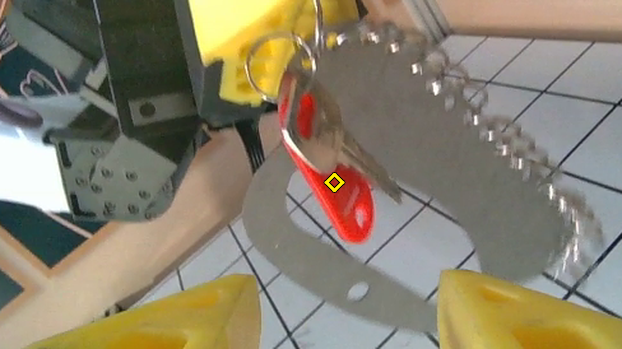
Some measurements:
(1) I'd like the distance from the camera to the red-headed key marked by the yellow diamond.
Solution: It's roughly 136 mm from the lens.
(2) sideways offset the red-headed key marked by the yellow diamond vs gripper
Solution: 3 mm left, more or less.
